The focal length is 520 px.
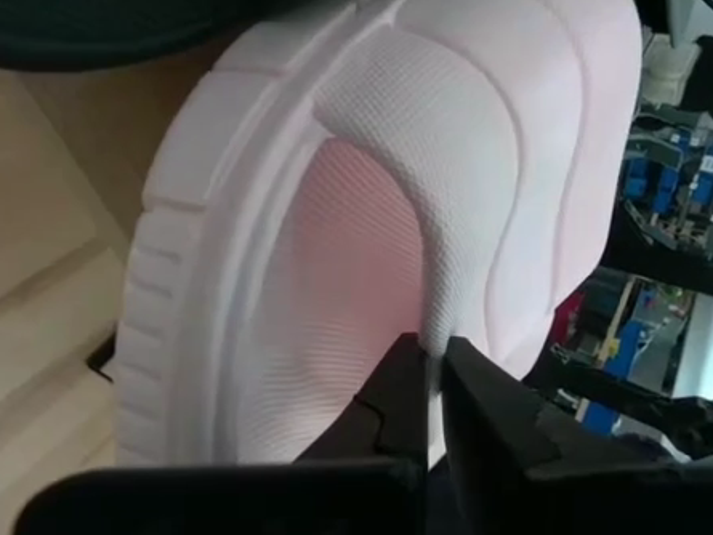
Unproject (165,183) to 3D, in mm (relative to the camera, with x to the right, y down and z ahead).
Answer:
(-31, -14, 88)

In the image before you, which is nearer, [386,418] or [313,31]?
[386,418]

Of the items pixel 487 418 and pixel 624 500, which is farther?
pixel 487 418

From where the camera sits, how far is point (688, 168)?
4.372 meters

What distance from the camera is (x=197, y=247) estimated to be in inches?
3.40

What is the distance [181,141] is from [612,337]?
430.2 cm

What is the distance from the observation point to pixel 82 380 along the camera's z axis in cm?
28.8

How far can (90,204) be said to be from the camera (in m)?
0.262

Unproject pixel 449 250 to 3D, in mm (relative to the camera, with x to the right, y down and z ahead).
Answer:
(18, -3, 98)

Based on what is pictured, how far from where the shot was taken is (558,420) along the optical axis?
0.223 feet

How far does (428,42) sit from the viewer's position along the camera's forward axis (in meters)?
0.094

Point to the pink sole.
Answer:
[390, 221]

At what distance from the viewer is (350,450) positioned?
6.3 cm

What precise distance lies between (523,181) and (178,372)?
80 mm

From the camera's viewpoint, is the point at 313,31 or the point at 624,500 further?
the point at 313,31

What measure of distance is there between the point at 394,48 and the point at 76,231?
0.221m

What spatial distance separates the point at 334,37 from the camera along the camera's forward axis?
0.091 m

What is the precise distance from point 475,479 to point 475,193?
5.2 centimetres
